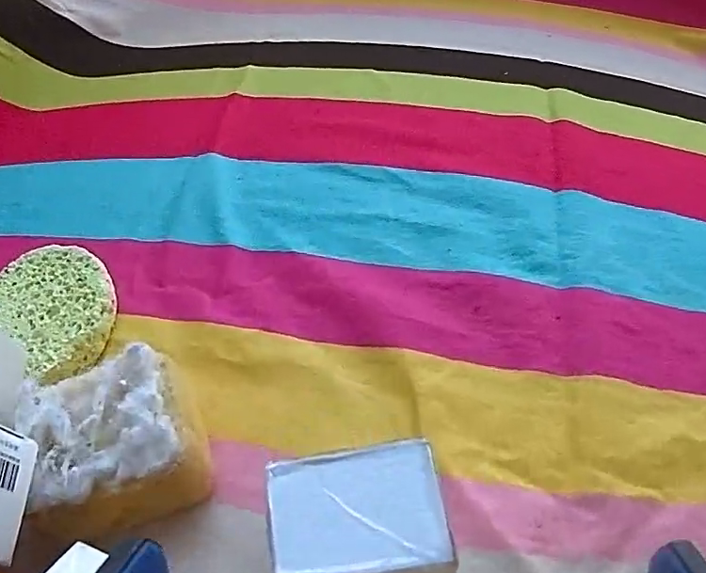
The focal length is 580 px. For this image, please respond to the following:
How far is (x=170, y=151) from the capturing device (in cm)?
30.9

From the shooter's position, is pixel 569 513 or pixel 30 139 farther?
pixel 30 139

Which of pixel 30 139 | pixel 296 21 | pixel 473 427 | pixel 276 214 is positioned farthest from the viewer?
pixel 296 21

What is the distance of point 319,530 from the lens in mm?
127

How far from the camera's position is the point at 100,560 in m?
0.13

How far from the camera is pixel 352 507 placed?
0.429ft

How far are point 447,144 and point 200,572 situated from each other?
231 millimetres

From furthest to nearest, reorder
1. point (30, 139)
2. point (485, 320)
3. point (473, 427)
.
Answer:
1. point (30, 139)
2. point (485, 320)
3. point (473, 427)

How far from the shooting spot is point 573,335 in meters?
0.21

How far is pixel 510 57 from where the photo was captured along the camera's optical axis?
36.6 cm

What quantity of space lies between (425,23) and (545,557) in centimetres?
38.5

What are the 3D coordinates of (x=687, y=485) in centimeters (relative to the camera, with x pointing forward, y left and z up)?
(16.3, -11.2, -6.4)

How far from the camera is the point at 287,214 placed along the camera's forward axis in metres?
0.26

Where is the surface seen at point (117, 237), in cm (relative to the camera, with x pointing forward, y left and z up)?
(26.4, 11.4, 2.6)

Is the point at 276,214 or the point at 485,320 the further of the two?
the point at 276,214

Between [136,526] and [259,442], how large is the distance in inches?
2.01

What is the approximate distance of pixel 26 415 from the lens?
6.45 inches

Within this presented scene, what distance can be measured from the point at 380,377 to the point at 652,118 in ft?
0.83

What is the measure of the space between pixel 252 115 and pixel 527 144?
0.15 metres

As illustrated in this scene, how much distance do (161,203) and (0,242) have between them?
98mm

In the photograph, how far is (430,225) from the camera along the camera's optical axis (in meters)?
0.25

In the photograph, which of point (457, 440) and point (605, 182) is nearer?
point (457, 440)

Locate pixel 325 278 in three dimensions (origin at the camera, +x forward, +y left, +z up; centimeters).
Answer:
(23.3, 1.1, 0.3)
